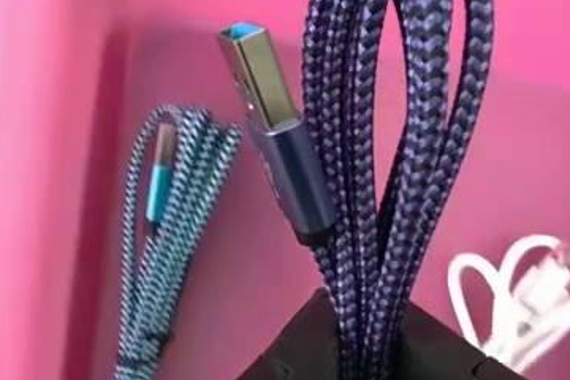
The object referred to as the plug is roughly 3.7 centimetres long.
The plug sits 7.9 centimetres from the camera.
